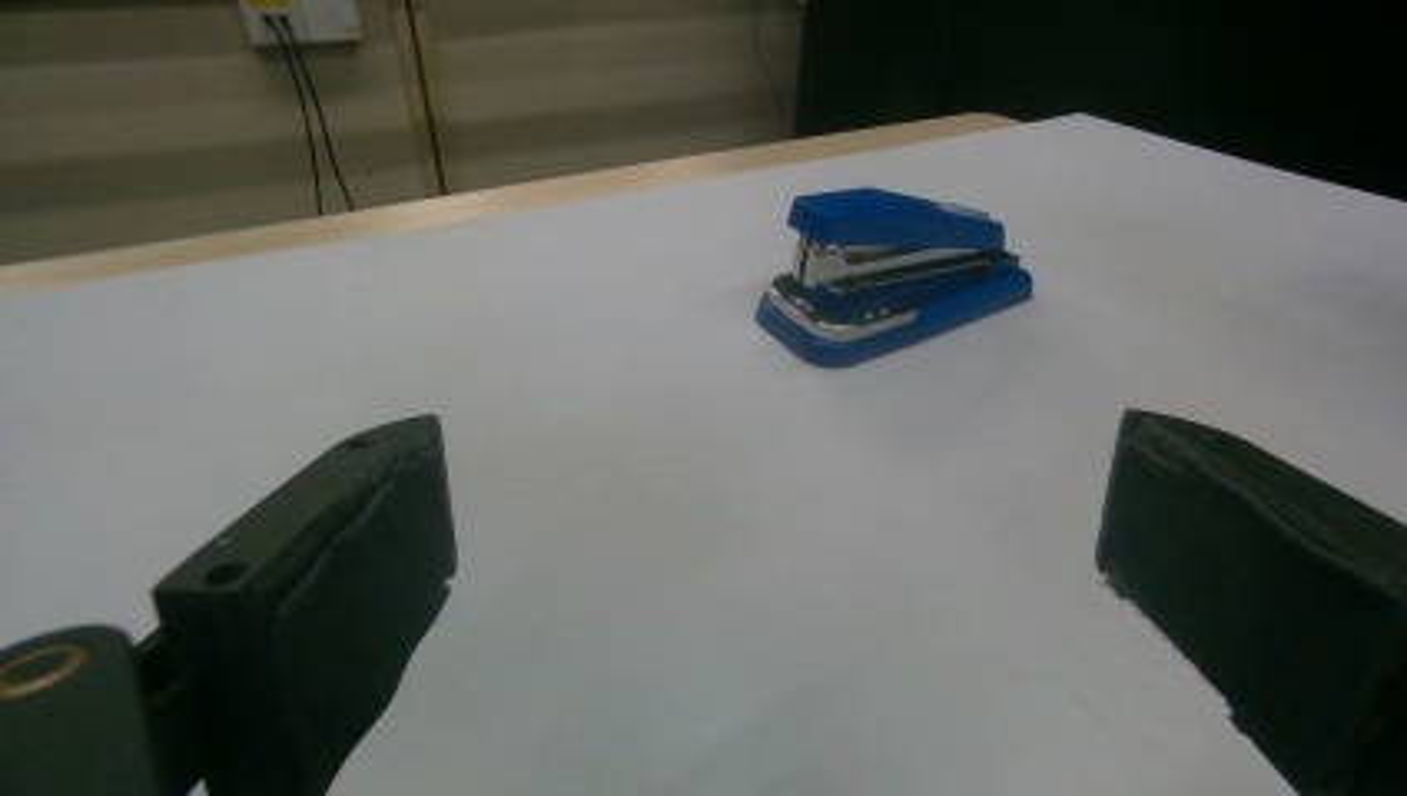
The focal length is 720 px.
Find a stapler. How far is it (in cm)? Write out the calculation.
Pixel: (907, 270)
Edge pixels: (762, 301), (998, 222)
Size in pixels = √((998 − 762)² + (301 − 222)²) = 249 px
Real size ≈ 11.5 cm
Distance from the camera = focal length × real size ÷ size in pixels = 720 × 11.5 ÷ 249 = 33.3 cm
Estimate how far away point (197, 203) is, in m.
1.192
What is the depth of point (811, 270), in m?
0.291
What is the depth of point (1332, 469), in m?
0.254
